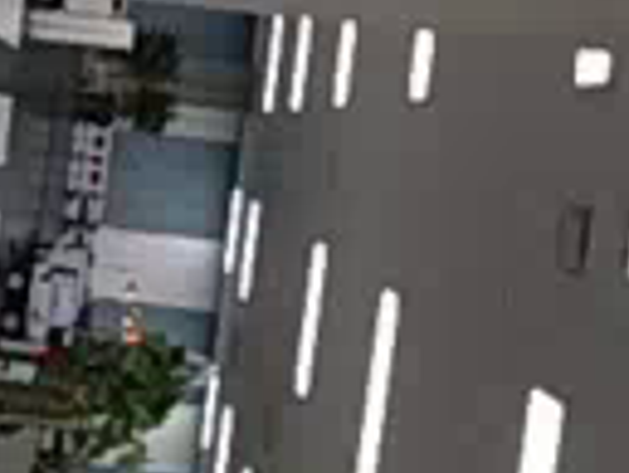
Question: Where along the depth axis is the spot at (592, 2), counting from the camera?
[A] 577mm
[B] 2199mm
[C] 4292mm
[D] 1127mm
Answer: [B] 2199mm

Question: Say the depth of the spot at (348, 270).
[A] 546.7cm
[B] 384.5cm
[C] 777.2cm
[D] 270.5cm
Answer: [C] 777.2cm

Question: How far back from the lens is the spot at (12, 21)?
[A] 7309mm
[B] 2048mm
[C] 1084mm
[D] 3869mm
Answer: [A] 7309mm

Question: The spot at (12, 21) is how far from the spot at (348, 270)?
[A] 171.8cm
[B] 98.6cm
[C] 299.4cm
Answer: [C] 299.4cm

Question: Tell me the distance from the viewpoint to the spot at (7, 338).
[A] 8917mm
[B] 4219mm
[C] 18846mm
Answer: [A] 8917mm

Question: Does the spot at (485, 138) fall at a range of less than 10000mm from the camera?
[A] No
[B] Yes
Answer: [B] Yes

